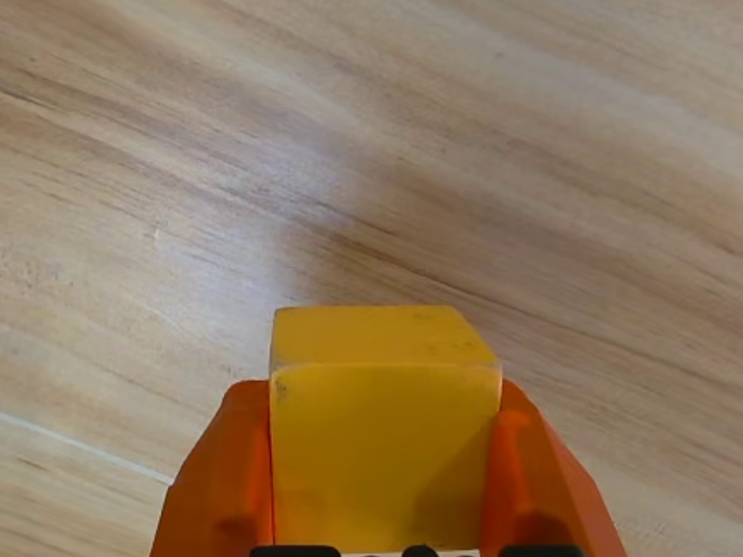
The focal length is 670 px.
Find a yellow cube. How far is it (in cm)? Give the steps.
Location: (384, 393)
Edge pixels: (272, 428), (489, 428)
Apparent size = 489 - 272 = 217 px
Actual size: about 4.1 cm
Depth = focal length * actual size / apparent size = 670 * 4.1 / 217 = 12.7 cm
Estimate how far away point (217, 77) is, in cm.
17.4
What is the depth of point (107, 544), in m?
0.23
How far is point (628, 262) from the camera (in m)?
0.19
